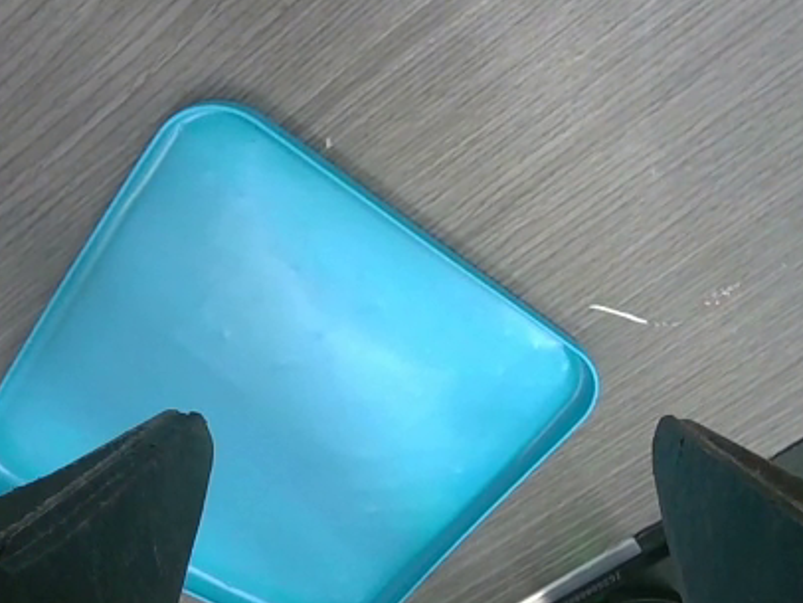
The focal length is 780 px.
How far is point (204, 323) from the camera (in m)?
0.29
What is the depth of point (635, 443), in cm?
32.5
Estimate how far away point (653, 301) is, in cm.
29.5
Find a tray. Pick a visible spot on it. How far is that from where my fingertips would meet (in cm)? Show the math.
Where the fingertips would meet: at (429, 428), depth ≈ 14.9 cm
Tray: at (376, 388), depth ≈ 30.3 cm
Forward = object depth − fingertip depth = 30.3 − 14.9 = 15.4 cm
Right of the fingertips ≈ -2.4 cm
Down from the fingertips ≈ 0.3 cm
Total distance = √(forward² + right² + down²) = √(15.4² + (-2.4)² + 0.3²) = 15.6 cm
